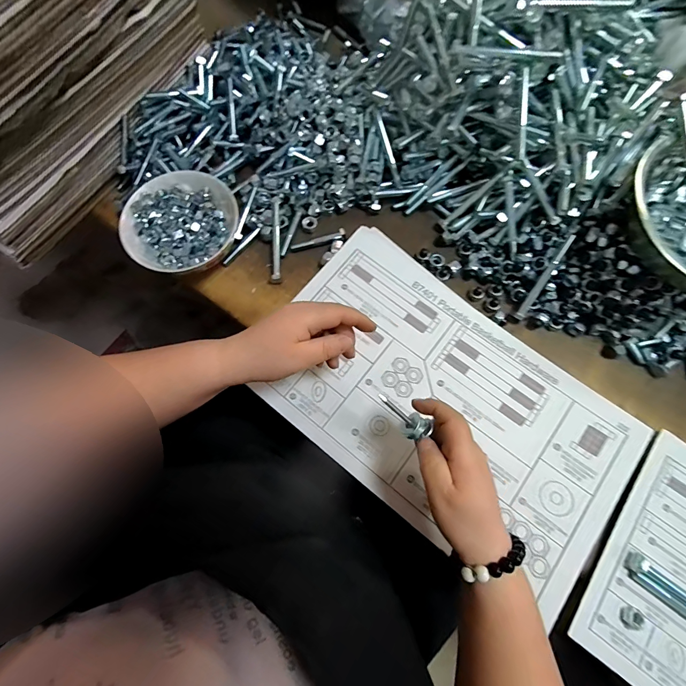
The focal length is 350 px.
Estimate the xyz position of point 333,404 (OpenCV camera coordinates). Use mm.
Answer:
(-10, 65, 374)

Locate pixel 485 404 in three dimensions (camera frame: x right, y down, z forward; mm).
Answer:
(150, 65, 374)

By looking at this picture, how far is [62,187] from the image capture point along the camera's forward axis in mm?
432

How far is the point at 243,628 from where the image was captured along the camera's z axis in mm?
157

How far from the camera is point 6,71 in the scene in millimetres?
346

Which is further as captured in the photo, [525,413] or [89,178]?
[89,178]

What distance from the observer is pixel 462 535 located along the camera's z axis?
253 mm

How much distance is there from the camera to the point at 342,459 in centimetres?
36.0

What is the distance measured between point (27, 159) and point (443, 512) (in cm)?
55.9

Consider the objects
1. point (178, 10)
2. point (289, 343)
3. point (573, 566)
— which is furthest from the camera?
point (178, 10)

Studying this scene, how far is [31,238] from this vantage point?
43.0 cm

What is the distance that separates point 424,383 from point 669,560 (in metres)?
0.29

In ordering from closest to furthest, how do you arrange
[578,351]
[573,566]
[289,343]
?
[289,343], [573,566], [578,351]

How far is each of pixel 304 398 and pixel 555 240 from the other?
1.121ft

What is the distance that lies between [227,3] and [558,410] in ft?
2.83

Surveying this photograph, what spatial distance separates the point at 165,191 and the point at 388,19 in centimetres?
41.3

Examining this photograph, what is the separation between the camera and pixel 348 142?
1.505 feet

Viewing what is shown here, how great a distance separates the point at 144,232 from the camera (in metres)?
0.41

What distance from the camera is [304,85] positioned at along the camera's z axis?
0.46m

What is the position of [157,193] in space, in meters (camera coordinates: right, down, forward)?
(-0.225, -0.181, 0.429)

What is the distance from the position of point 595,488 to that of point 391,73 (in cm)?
53.1

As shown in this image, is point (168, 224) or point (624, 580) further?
point (168, 224)

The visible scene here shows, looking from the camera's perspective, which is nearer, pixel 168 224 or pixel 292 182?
pixel 168 224
